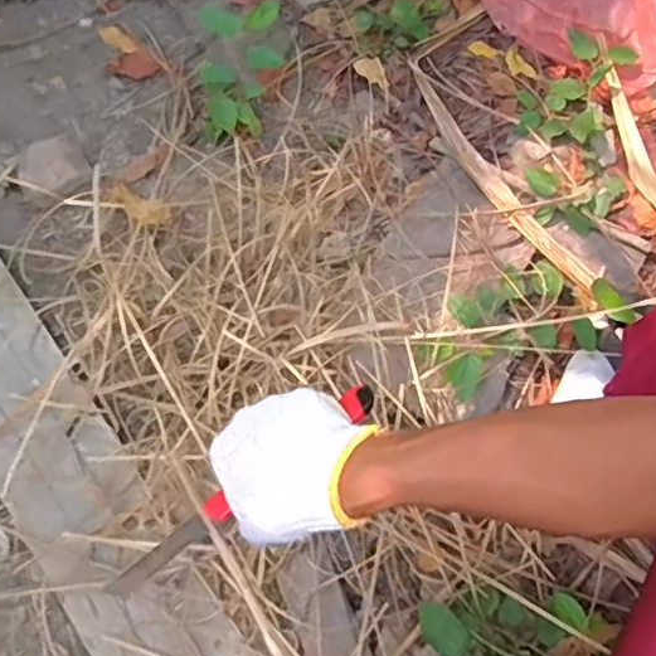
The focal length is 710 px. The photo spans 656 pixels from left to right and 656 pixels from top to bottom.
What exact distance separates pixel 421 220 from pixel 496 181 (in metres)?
0.115

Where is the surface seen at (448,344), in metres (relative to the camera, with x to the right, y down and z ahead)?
(0.133, 0.016, 0.768)

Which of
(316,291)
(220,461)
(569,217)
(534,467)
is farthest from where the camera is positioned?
(569,217)

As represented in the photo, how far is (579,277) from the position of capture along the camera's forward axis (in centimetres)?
82.1

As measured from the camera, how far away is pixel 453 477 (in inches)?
17.57

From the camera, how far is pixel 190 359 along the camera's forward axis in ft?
2.590

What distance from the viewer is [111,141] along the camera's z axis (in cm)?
93.4

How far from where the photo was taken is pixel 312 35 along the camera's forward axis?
101.1cm

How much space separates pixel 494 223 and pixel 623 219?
0.176 meters

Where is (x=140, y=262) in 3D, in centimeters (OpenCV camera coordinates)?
(-20.5, -7.8, 83.5)

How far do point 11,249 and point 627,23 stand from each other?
864 mm

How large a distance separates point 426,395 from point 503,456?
1.157 ft

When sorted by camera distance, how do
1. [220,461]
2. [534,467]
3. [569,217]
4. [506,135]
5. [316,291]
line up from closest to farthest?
[534,467] < [220,461] < [316,291] < [569,217] < [506,135]

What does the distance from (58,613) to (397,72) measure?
739 millimetres

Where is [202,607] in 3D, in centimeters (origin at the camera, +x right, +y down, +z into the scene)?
(-11.0, 25.6, 73.6)

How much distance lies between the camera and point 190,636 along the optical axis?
0.728 meters

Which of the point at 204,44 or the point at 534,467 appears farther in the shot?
the point at 204,44

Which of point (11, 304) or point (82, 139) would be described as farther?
point (82, 139)

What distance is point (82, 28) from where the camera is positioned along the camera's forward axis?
3.217ft

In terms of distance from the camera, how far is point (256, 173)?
0.902m

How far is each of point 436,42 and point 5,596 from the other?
0.804m

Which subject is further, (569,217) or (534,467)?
(569,217)

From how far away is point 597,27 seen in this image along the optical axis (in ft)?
3.142
